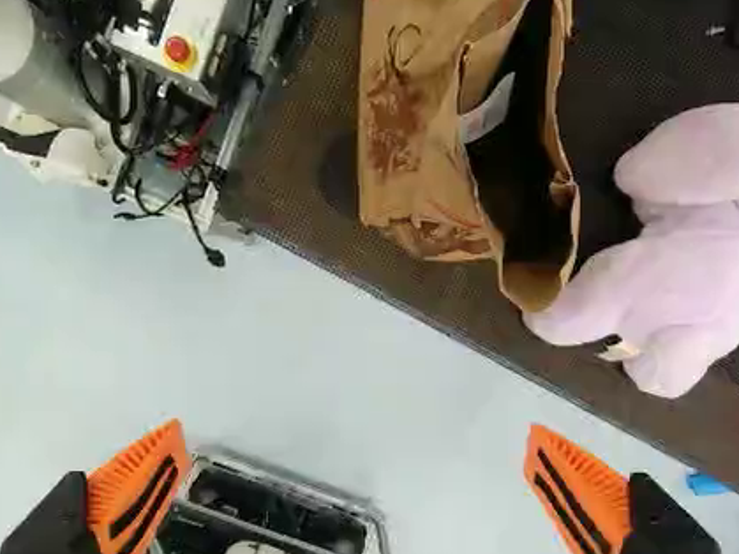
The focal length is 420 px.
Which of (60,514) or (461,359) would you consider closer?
(60,514)

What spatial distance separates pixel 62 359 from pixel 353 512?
906mm

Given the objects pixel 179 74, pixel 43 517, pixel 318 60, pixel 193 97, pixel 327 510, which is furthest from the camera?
pixel 327 510

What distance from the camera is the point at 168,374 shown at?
3.645 ft

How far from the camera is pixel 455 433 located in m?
1.18

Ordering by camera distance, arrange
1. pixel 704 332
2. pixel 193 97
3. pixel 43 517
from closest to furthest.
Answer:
1. pixel 43 517
2. pixel 704 332
3. pixel 193 97

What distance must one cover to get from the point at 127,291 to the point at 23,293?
27.4 cm

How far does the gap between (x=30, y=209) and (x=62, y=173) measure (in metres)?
0.59

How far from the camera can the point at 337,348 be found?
1146 millimetres

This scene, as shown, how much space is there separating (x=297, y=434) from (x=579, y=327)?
2.953ft

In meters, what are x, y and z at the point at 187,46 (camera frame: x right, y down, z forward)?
(-0.248, -0.307, 0.616)

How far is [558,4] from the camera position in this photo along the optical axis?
0.20 m

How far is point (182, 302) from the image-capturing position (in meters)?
1.11

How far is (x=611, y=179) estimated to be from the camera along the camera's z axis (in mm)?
522

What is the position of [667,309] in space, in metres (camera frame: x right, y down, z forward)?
(0.277, 0.033, 0.399)

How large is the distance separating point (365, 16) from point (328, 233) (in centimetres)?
21.5

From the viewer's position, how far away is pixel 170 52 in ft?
2.00

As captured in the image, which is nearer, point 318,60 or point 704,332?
point 704,332

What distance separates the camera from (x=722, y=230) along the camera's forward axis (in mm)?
395

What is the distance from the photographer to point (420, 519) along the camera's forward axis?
1.17 meters

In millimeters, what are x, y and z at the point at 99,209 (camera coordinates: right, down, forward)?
(-695, -169, 1096)

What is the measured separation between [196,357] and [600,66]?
3.437ft

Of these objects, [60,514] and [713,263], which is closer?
[60,514]
